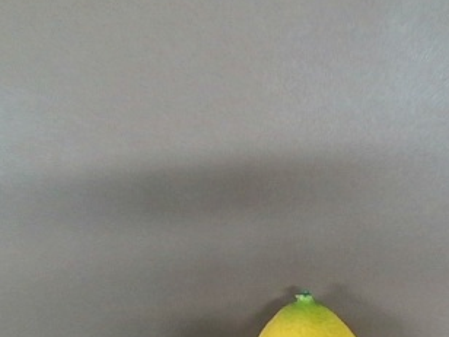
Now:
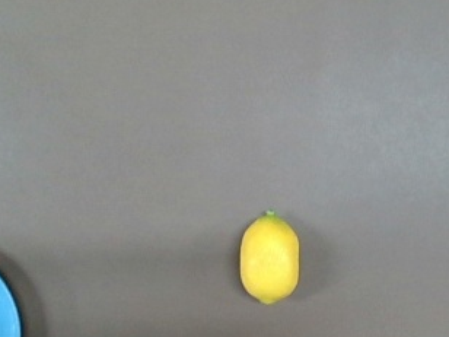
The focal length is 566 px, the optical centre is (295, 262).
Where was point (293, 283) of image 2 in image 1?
out of view
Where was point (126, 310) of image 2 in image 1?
out of view
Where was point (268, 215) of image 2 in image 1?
[301, 303]
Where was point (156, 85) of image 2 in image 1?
[75, 68]
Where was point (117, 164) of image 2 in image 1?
[23, 216]
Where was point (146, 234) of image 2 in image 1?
[86, 334]
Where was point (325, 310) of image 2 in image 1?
out of view
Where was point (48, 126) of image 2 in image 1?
out of view
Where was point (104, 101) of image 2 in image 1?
out of view
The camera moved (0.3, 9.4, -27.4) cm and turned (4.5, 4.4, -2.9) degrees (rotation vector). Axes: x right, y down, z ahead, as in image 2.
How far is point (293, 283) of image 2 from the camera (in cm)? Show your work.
Match in image 1: out of view, so can't triangulate
Estimated depth ≈ 55.7 cm
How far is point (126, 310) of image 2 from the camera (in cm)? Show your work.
Match in image 1: out of view, so can't triangulate
Estimated depth ≈ 61.7 cm
